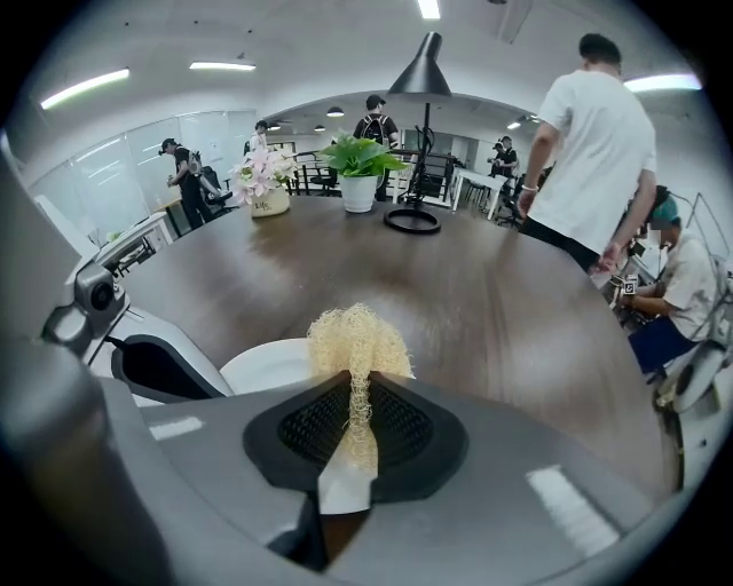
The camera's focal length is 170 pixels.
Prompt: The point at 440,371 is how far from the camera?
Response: ~13.9 cm

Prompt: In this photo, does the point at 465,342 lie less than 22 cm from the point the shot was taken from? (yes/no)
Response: yes

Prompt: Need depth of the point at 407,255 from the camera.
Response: ~28.3 cm

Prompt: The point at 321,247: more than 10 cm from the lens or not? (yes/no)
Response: yes

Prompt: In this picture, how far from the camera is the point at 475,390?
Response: ~12.2 cm

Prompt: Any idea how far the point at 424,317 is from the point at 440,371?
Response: ~6.3 cm

